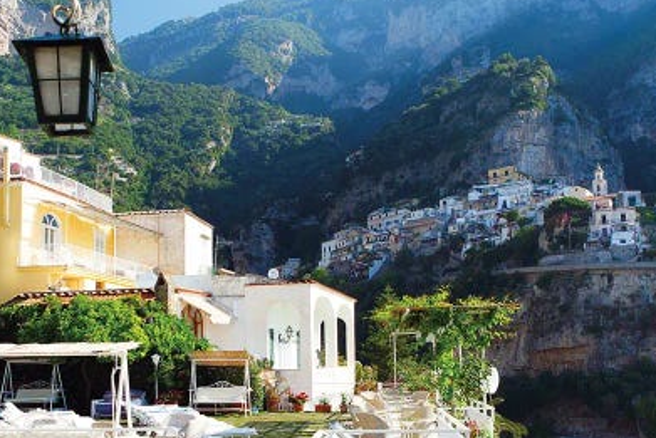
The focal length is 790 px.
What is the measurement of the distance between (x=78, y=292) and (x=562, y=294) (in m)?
60.0

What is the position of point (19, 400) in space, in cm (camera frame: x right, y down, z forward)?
(-662, 388, 1654)

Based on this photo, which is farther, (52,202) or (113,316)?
(52,202)

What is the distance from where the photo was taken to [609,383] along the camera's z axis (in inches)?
2666

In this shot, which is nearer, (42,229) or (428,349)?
(428,349)

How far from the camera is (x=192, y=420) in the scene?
9.61 meters

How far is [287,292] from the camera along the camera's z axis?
23346 millimetres

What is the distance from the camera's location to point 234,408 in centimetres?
1830

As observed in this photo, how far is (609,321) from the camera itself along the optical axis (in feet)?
231

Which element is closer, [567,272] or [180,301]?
[180,301]

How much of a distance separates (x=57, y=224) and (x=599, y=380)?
56.3 m

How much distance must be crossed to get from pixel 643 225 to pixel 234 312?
63715 mm

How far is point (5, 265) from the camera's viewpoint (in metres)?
21.6

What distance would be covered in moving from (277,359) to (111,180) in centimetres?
4138

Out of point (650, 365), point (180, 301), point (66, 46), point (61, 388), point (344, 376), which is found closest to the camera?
point (66, 46)

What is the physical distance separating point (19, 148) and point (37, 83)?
29.8 m

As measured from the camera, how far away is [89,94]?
4.21 m

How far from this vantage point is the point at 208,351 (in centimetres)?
1927

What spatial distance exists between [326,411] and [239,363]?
291cm

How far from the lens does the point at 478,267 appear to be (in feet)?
256

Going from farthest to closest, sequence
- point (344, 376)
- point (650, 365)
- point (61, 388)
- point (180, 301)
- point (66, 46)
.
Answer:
point (650, 365) > point (344, 376) > point (180, 301) > point (61, 388) > point (66, 46)

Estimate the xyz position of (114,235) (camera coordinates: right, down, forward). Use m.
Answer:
(-7.70, 0.62, 28.38)

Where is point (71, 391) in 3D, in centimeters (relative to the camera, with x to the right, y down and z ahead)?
(-603, 406, 1818)
